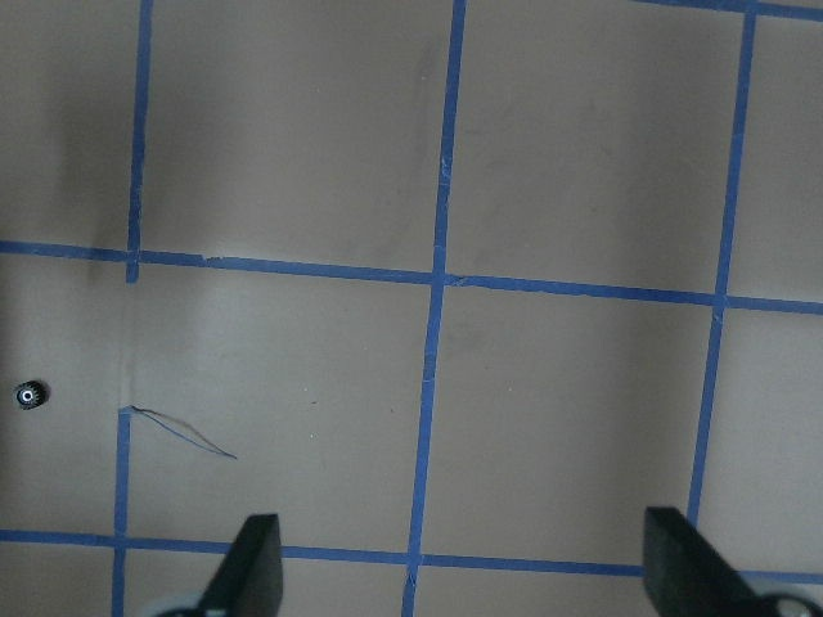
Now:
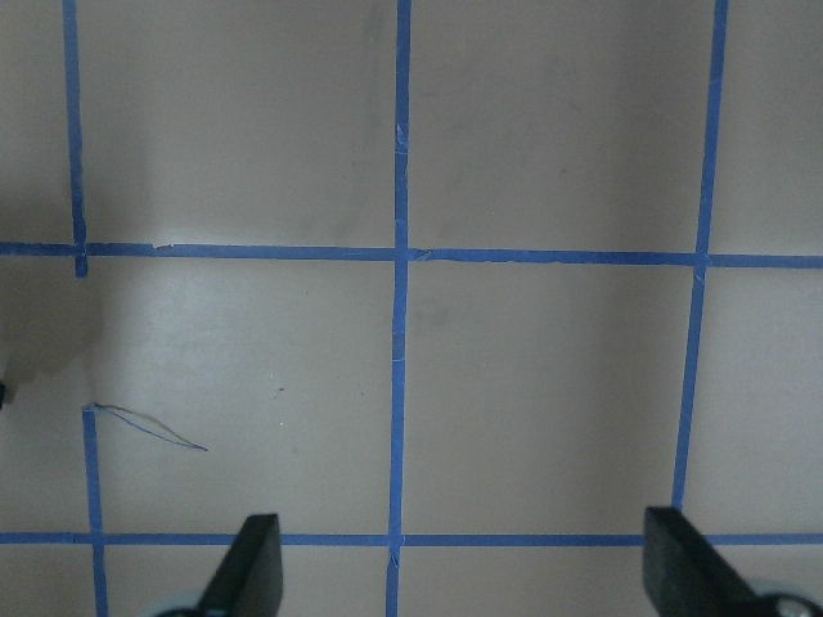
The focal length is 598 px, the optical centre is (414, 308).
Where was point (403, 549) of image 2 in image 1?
[421, 568]
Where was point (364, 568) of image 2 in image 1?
[382, 586]
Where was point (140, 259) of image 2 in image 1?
[190, 268]
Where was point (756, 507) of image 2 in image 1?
[766, 543]
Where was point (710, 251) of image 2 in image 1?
[728, 293]
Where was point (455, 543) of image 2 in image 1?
[473, 565]
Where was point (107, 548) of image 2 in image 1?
[129, 552]
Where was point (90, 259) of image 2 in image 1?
[141, 265]
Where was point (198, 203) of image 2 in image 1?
[250, 220]
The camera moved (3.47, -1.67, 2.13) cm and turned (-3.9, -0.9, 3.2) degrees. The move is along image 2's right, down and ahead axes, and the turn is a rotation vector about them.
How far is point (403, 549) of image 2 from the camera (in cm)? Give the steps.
Match in image 1: (421, 568)
Lens distortion: small
Without the rotation = (421, 568) rotated by (3.9, 0.9, -3.2) degrees = (443, 520)
Shift in x = 443 - 403 = 40 px
Pixels from centre = 443 - 414 = 29 px
Depth = (focal length * move right - pixels from centre * move ahead) / shift = (598 * 3.47 - 29 * 2.13) / 40 = (2075.06 - 61.77) / 40 = 2013.29 / 40 = 50.3 cm
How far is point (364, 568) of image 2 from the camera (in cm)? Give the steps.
Match in image 1: (382, 586)
Lens distortion: small
Without the rotation = (382, 586) rotated by (3.9, 0.9, -3.2) degrees = (406, 539)
Shift in x = 406 - 364 = 42 px
Pixels from centre = 406 - 414 = -8 px
Depth = (focal length * move right - pixels from centre * move ahead) / shift = (598 * 3.47 - (-8) * 2.13) / 42 = (2075.06 - (-17.04)) / 42 = 2092.1 / 42 = 49.8 cm
